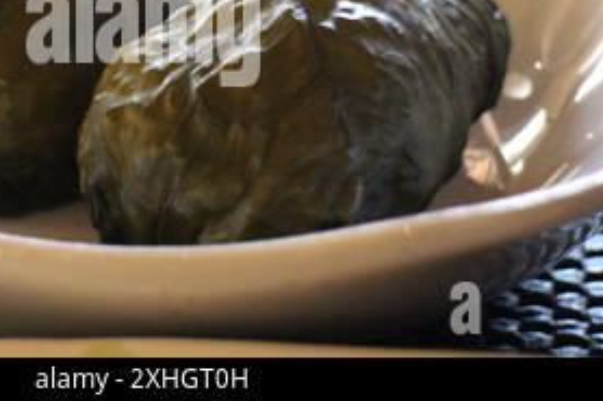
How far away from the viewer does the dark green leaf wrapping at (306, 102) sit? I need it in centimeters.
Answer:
33.2
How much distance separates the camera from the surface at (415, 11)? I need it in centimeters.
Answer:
35.4
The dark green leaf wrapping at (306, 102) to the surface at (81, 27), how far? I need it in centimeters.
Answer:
5.8
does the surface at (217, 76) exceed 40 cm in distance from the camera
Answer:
Nope.
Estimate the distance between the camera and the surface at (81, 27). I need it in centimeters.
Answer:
37.6
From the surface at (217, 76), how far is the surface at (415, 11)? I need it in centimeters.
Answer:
3.8
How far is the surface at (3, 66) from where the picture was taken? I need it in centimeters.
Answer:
37.4
